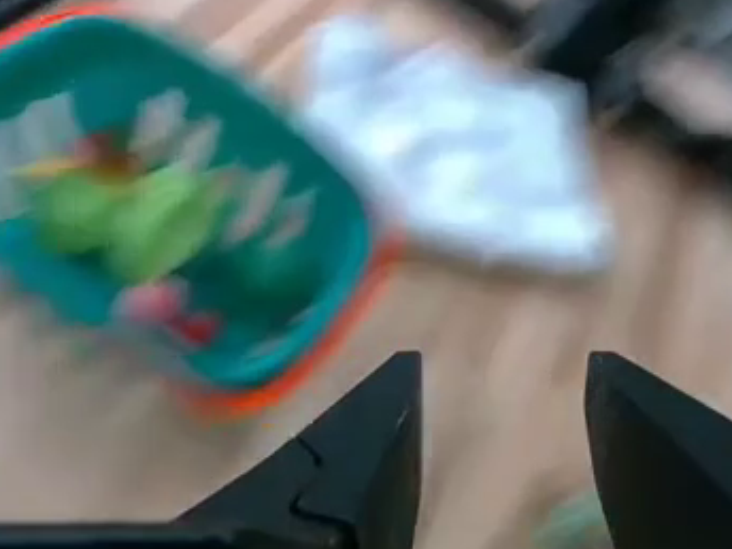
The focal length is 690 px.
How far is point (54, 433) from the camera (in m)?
0.36
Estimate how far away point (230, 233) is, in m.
0.43
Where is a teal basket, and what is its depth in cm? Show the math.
Location: (96, 67)
Endpoints: (48, 301), (246, 82)
Span in the image = √((246 - 48)² + (301 - 82)²) = 295 px
True span ≈ 16.2 cm
Distance from the camera = focal length × true span / span in the image = 690 × 16.2 / 295 = 37.9 cm
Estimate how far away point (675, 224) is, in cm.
65.1
